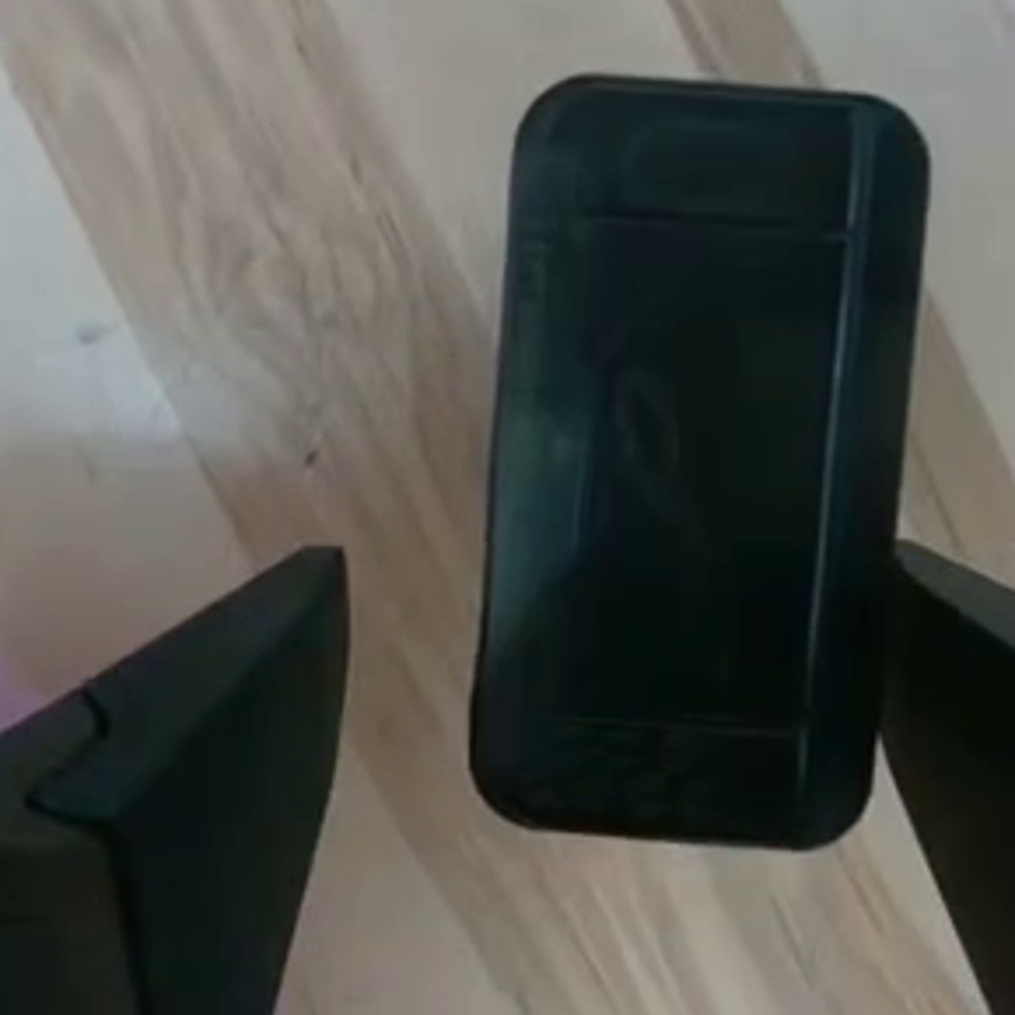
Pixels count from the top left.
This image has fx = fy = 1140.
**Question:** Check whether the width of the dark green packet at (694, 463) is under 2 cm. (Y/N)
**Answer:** N

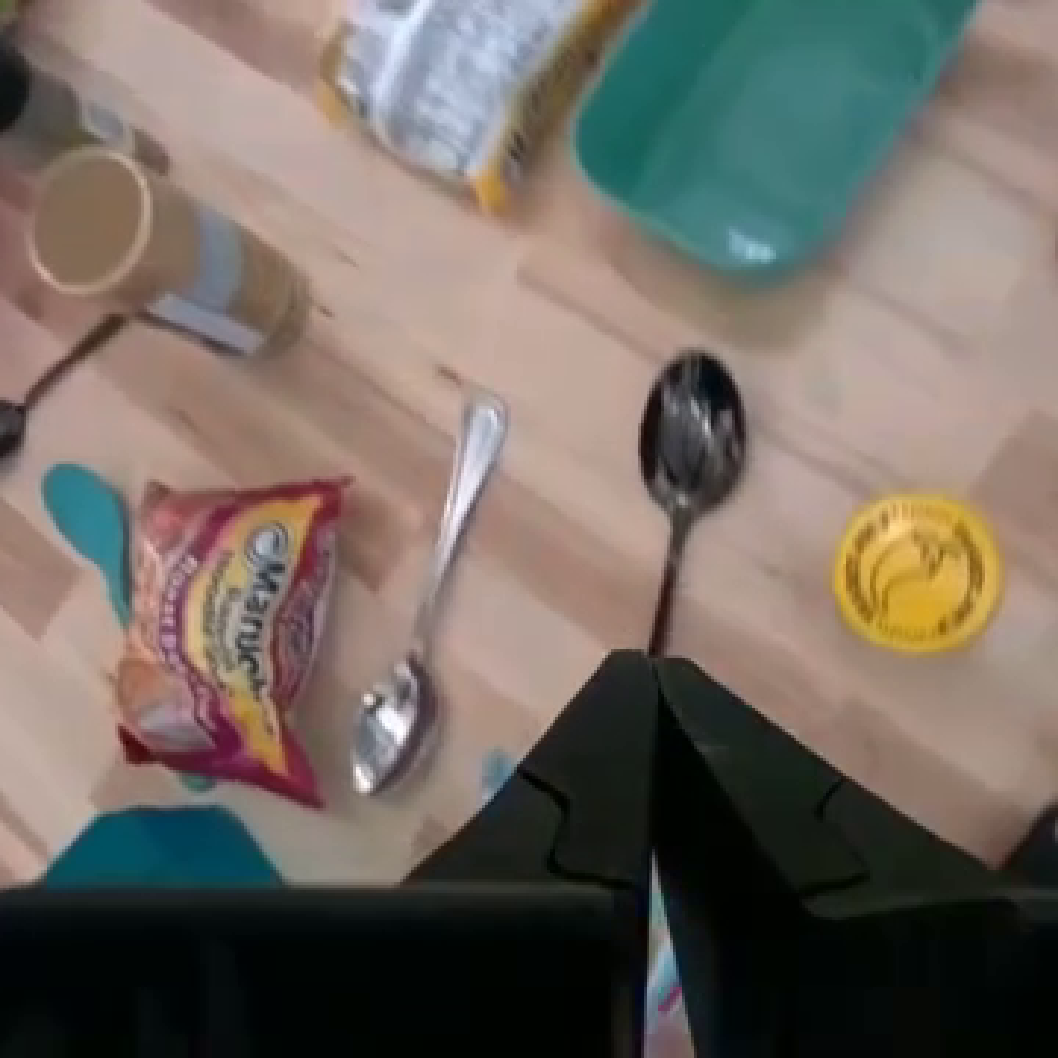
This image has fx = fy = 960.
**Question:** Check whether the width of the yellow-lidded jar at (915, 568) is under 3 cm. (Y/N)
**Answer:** N

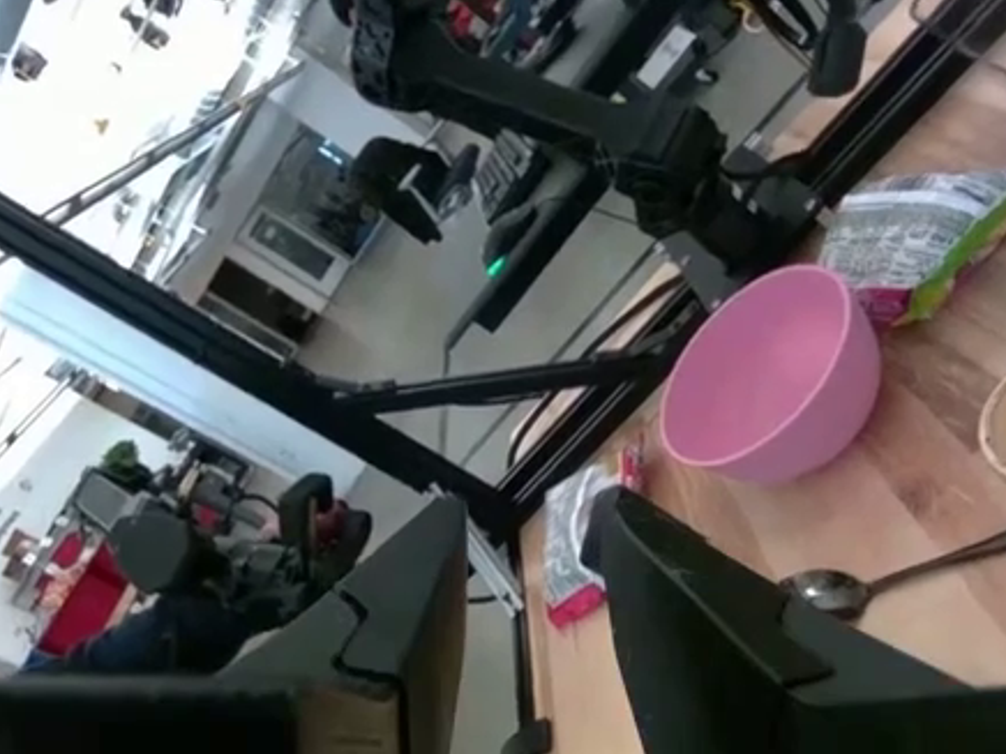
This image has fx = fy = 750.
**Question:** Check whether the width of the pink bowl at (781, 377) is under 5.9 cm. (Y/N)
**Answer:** N

